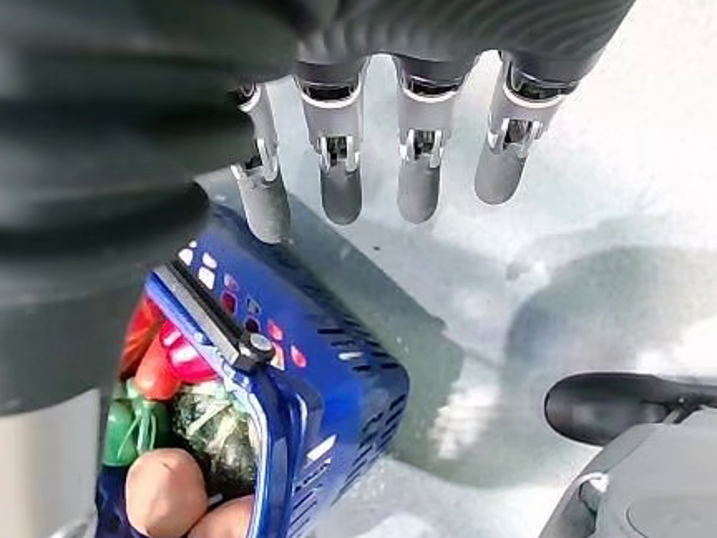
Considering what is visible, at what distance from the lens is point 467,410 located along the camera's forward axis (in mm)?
621

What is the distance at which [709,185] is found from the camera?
0.55 m

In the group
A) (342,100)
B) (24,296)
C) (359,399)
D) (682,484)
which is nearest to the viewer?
(24,296)

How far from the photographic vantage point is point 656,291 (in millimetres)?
554

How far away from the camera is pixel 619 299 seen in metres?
0.57

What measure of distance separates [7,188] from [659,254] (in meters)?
0.62

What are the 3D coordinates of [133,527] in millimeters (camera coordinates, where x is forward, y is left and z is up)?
(475, 213, -244)

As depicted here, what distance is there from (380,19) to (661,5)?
2.100ft

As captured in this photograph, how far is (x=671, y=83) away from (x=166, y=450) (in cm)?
64.0

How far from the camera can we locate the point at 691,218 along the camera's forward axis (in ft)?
1.80

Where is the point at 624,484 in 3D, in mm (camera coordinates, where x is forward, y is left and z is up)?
(237, -127, -102)

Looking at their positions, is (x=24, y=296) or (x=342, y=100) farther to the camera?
(x=342, y=100)

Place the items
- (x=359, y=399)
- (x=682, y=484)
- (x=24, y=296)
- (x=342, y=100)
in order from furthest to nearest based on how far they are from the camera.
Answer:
(x=359, y=399)
(x=682, y=484)
(x=342, y=100)
(x=24, y=296)

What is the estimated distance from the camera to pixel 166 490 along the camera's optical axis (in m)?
0.48

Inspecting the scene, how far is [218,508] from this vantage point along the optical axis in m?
0.48

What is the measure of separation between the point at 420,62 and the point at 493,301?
1.659 ft

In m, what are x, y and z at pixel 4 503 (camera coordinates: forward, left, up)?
(0.060, 0.042, -0.028)

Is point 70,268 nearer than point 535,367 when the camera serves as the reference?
Yes

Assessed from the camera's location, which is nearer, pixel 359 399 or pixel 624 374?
pixel 359 399

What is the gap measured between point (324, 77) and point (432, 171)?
0.07 m

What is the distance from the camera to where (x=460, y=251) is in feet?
2.11

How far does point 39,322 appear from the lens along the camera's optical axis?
0.05 metres

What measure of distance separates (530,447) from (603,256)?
23.1cm
